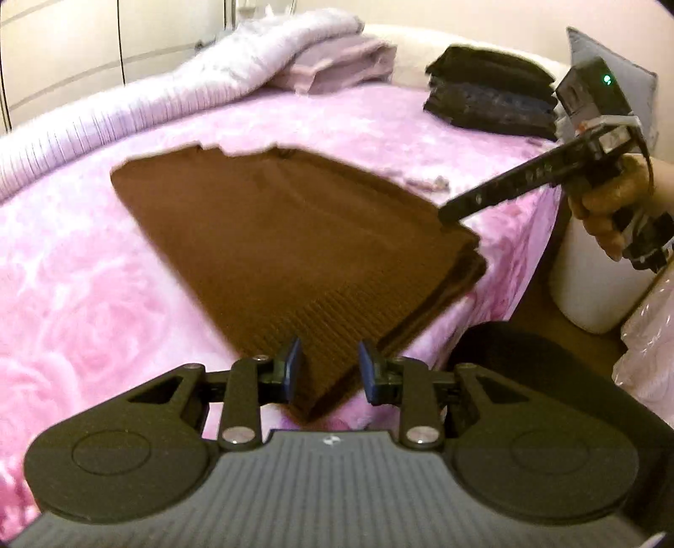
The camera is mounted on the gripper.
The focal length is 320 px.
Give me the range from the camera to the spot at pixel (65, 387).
152mm
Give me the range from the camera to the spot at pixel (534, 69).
622mm
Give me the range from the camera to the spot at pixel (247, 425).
70mm
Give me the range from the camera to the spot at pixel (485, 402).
73mm
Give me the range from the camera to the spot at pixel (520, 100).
668mm
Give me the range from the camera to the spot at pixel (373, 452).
60mm
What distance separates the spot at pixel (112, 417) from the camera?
62mm
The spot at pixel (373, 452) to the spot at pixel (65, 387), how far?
202mm
